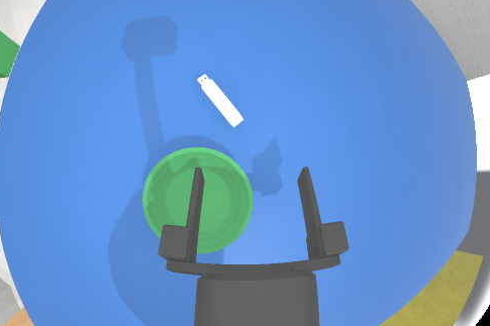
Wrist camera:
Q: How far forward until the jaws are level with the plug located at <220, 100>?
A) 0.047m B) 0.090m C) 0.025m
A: A
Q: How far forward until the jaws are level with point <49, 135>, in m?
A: 0.009m
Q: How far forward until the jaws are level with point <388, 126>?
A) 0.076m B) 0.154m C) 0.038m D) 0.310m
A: A
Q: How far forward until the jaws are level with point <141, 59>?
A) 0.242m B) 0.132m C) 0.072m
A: C
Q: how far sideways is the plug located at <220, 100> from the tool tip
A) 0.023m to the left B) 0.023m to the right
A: A
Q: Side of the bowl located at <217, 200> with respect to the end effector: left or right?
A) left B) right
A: A
